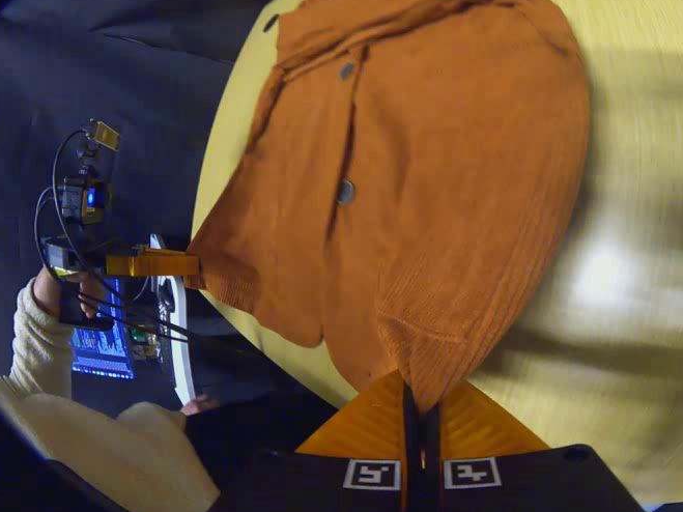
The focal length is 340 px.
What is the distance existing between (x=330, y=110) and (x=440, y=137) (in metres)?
0.127

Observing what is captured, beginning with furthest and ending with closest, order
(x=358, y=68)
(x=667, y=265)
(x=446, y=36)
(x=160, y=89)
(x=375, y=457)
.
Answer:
(x=160, y=89), (x=358, y=68), (x=446, y=36), (x=667, y=265), (x=375, y=457)

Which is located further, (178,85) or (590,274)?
(178,85)

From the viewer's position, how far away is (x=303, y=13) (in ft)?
1.154

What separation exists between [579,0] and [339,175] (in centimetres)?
26.0

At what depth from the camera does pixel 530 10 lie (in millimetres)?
140

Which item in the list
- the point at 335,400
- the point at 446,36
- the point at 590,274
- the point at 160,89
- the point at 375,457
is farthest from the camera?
the point at 160,89

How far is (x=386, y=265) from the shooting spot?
0.764 feet

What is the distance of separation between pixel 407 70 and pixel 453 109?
6.1cm

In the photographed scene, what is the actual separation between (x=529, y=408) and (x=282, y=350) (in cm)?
28.1

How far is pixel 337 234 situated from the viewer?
0.287 meters

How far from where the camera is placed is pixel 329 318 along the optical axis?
0.290m

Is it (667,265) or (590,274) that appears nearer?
(667,265)

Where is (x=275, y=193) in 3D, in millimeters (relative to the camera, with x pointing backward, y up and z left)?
(-370, 78, 77)

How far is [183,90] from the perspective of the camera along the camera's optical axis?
2.648ft

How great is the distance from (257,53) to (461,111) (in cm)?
56.6

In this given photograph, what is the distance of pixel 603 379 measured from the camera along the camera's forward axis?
13.0 centimetres

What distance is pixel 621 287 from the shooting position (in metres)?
0.127

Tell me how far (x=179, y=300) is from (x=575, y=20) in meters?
0.954

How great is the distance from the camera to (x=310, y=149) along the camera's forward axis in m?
0.309

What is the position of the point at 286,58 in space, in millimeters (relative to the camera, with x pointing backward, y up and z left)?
(-360, 282, 88)

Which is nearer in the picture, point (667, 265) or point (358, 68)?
point (667, 265)

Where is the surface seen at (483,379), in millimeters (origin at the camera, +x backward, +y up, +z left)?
(-189, -94, -86)
